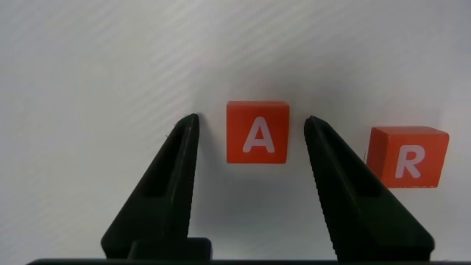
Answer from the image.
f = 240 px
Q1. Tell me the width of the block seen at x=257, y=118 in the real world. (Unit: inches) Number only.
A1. 1.2

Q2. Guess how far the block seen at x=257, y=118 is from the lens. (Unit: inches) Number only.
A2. 4.4

